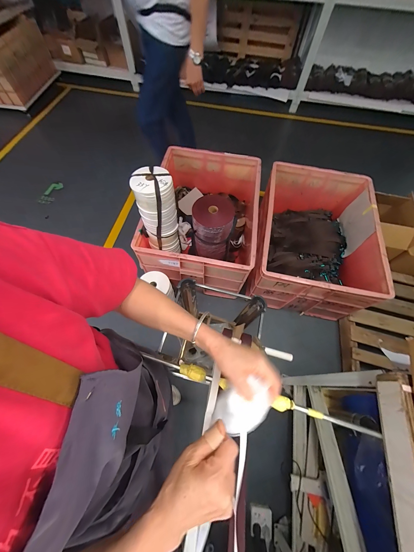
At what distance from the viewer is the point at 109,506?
0.37 m

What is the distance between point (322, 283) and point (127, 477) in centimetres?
95.5

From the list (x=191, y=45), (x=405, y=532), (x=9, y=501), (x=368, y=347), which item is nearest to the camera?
(x=9, y=501)

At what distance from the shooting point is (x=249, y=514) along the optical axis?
92.6cm

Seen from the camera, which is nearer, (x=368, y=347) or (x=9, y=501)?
(x=9, y=501)

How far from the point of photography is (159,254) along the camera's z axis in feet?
3.37

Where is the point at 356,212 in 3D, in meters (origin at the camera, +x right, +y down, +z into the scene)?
(0.951, -0.405, 1.312)

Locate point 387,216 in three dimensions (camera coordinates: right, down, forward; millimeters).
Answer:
(1190, -389, 1361)

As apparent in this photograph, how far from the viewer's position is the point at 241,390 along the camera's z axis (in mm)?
293

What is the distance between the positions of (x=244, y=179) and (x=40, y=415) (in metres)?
1.56

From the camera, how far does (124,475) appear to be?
385 millimetres

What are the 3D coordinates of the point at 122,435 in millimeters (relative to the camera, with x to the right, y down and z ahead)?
(-106, 200, 258)

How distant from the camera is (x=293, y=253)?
142.1 centimetres

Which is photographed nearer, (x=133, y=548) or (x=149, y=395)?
(x=133, y=548)

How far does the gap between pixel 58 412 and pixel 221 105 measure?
2.90 meters

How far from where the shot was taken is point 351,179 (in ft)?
4.29

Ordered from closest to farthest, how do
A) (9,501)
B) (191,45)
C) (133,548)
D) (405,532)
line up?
(9,501)
(133,548)
(405,532)
(191,45)

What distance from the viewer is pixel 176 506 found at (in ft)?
0.71

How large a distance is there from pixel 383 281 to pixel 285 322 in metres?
0.54

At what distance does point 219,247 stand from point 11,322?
860mm

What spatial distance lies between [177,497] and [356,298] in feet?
3.77

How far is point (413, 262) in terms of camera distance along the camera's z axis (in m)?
1.25

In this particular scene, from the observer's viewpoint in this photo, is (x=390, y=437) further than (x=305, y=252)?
No
